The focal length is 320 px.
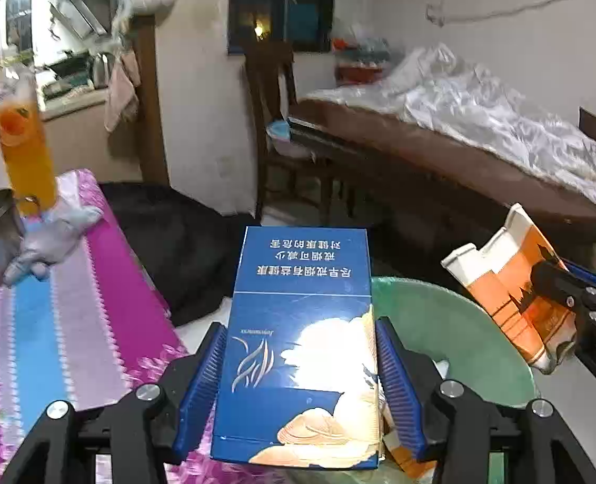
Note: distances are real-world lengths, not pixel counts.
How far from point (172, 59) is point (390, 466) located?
4.922 feet

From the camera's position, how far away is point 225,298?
4.275 feet

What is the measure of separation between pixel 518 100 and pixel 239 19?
4.467 ft

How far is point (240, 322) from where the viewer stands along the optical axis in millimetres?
117

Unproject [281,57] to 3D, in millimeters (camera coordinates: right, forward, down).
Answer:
(-88, 1480, -963)

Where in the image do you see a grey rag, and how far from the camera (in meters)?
[50,240], 0.320 meters

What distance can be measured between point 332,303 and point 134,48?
1.483 m

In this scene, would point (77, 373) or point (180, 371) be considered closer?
point (180, 371)

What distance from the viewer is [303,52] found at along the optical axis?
5.397ft

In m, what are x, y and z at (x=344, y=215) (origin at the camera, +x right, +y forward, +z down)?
(0.269, 1.848, -0.154)

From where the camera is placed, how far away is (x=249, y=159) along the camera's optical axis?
171.9cm

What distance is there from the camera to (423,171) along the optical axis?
1.939ft

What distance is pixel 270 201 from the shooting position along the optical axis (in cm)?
193.5

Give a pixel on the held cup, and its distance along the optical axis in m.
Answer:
(508, 293), 0.147 m

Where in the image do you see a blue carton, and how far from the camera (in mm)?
(298,340), 112 mm

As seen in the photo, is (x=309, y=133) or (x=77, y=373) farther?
(x=309, y=133)

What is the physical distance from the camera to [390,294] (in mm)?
343

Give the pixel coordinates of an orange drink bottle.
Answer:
[23,145]

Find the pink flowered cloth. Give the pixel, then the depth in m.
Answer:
[50, 323], 0.255 m

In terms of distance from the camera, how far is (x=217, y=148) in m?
1.551

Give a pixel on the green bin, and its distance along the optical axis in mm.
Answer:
(451, 323), 332 mm

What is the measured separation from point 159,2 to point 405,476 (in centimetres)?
153.0

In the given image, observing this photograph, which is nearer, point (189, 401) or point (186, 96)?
point (189, 401)
